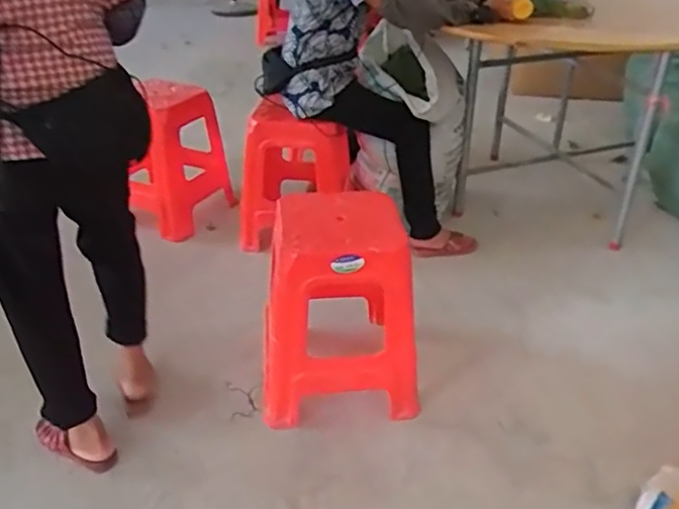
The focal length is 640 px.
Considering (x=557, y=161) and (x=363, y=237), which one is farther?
(x=557, y=161)

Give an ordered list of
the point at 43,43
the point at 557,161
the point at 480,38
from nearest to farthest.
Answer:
the point at 43,43, the point at 480,38, the point at 557,161

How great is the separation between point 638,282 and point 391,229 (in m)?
1.084

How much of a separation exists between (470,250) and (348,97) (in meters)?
0.684

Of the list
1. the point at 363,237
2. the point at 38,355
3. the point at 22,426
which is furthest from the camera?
the point at 22,426

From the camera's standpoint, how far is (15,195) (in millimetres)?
1037

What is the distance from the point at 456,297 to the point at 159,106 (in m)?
1.097

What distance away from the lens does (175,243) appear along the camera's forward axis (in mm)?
2026

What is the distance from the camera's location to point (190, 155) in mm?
2163

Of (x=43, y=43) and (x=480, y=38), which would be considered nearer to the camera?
(x=43, y=43)

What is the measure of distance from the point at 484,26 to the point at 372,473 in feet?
4.743

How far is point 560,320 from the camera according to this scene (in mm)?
1952

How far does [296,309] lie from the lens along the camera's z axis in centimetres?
136.1

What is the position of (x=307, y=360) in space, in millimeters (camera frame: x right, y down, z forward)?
(-72, 238, 1430)

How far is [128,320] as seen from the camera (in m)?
1.396

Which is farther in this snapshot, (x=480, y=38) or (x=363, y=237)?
(x=480, y=38)

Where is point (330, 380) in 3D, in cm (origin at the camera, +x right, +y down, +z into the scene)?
(-2.0, 28.9, 145.7)

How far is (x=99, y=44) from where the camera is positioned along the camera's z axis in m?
0.925

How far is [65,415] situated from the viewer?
128.6 centimetres

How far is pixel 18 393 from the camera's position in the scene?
5.043 feet

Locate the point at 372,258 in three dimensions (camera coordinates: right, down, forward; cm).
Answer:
(6.8, 0.7, 131.5)

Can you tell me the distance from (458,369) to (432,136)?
0.787 m

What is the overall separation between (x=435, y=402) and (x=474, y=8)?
121.2 centimetres
